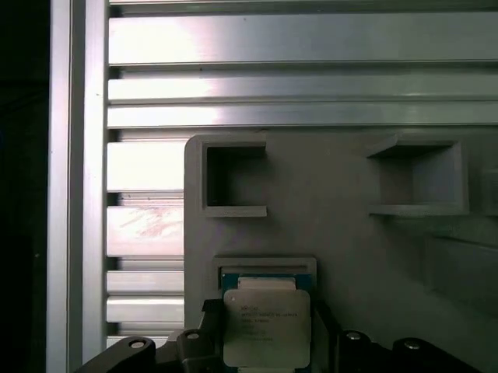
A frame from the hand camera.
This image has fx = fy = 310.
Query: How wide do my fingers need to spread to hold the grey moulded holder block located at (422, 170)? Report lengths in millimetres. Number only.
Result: 47
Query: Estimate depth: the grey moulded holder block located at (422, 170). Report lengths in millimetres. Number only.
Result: 169
